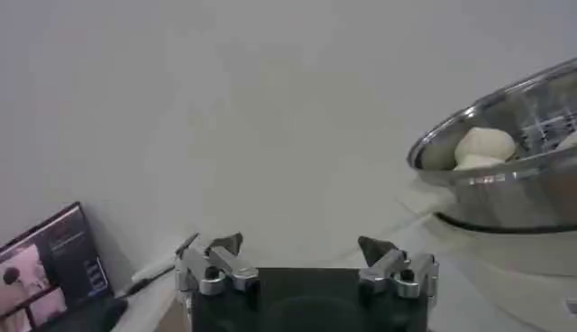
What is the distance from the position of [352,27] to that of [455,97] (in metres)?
0.27

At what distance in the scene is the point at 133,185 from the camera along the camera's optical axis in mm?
772

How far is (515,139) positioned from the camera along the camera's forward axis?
0.45 m

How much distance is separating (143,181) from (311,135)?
44.8cm

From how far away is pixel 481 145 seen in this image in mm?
431

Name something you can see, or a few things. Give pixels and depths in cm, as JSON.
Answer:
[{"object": "monitor", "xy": [50, 262], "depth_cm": 78.3}, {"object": "steamer", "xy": [505, 172], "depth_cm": 26.4}, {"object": "baozi", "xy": [484, 145], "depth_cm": 42.9}]

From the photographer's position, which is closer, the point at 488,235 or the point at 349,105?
the point at 488,235

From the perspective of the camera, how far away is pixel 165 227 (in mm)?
779

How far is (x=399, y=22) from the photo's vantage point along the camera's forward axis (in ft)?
2.06

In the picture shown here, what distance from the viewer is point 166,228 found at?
0.78 meters

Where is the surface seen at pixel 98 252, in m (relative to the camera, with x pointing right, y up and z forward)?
(-0.493, -0.212, 0.764)

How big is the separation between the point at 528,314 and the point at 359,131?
447 mm

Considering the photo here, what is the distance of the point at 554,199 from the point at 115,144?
0.85 metres

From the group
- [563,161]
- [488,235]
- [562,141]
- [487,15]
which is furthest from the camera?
[487,15]

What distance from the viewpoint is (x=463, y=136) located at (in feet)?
1.56

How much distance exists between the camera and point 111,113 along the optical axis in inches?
29.46

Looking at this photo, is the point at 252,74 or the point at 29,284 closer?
the point at 252,74

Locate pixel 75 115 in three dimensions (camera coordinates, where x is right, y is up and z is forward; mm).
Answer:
(-551, 142, 760)
